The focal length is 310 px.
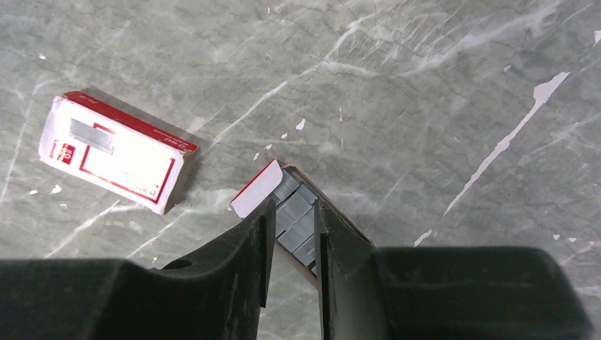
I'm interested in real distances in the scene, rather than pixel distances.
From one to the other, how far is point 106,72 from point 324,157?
0.406 feet

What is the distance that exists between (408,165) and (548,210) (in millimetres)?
94

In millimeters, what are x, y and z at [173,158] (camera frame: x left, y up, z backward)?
(67, 5, -155)

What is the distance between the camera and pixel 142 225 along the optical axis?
0.595 ft

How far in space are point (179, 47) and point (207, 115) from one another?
3.7 cm

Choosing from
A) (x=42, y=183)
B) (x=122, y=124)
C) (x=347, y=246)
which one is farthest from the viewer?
(x=42, y=183)

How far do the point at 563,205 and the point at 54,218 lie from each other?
30.5 centimetres

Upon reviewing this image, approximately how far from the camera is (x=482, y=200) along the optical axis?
183 mm

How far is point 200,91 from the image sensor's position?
163 mm

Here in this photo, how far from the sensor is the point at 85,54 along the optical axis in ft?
0.515

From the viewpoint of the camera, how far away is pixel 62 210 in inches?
6.99

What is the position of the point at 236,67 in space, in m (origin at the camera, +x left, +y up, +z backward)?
(0.037, 0.053, -0.161)

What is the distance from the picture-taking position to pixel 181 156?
0.155 metres

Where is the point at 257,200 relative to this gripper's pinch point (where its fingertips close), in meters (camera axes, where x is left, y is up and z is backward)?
(0.019, 0.002, -0.010)

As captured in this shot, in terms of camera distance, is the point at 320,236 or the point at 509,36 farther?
the point at 509,36

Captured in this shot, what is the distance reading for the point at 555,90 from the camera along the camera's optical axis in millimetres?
168

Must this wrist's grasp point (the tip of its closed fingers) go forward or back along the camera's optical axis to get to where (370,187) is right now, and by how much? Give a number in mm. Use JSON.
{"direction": "forward", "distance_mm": 30}

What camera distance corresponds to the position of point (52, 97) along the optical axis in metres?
0.162

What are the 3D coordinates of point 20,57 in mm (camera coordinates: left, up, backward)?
(147, 57, -156)

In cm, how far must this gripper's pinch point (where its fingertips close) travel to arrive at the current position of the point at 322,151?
4.0

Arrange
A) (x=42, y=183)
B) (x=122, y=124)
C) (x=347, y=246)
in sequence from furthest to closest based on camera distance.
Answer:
1. (x=42, y=183)
2. (x=122, y=124)
3. (x=347, y=246)

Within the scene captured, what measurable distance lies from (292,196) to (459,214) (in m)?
0.104

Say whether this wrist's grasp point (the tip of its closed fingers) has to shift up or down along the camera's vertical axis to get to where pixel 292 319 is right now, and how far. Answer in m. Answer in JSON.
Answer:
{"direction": "down", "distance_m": 0.080}

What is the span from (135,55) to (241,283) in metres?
0.138

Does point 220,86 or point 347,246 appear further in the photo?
point 220,86

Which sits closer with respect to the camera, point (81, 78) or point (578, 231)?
point (81, 78)

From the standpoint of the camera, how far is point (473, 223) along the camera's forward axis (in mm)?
187
